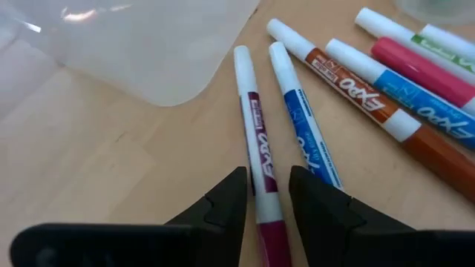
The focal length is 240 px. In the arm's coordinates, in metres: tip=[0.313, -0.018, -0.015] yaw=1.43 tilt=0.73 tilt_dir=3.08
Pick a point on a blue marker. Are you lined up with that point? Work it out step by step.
Blue marker: pixel (304, 133)
Where the gripper would land if it went straight down: (261, 177)
Gap right in the picture ≈ 0.019 m
Gap up in the picture ≈ 0.016 m
Picture right, in the arm's axes = (cos(yaw), sin(yaw)) = (cos(1.43), sin(1.43)) = (0.140, 0.990)
Picture up, in the arm's axes = (-sin(yaw), cos(yaw)) = (-0.990, 0.140)
Move = gap right · picture right + gap up · picture up = 0.019 · (0.140, 0.990) + 0.016 · (-0.990, 0.140) = (-0.013, 0.021) m
New position = tip + move = (0.313, -0.018) + (-0.013, 0.021) = (0.300, 0.003) m
Length of the move = √((-0.013)² + 0.021²) = 0.025 m
Lined up (within 0.02 m)? 0.025 ≥ 0.02, so no
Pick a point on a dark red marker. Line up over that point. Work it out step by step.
Dark red marker: pixel (253, 137)
Where the gripper would land if it went straight down: (261, 177)
Gap right in the picture ≈ -0.003 m
Gap up in the picture ≈ 0.016 m
Picture right, in the arm's axes = (cos(yaw), sin(yaw)) = (cos(1.43), sin(1.43)) = (0.140, 0.990)
Picture up, in the arm's axes = (-sin(yaw), cos(yaw)) = (-0.990, 0.140)
Move = gap right · picture right + gap up · picture up = -0.003 · (0.140, 0.990) + 0.016 · (-0.990, 0.140) = (-0.016, -0.001) m
New position = tip + move = (0.313, -0.018) + (-0.016, -0.001) = (0.297, -0.019) m
Length of the move = √((-0.016)² + (-0.001)²) = 0.016 m
Lined up before moving (within 0.02 m)? 0.016 < 0.02, so yes
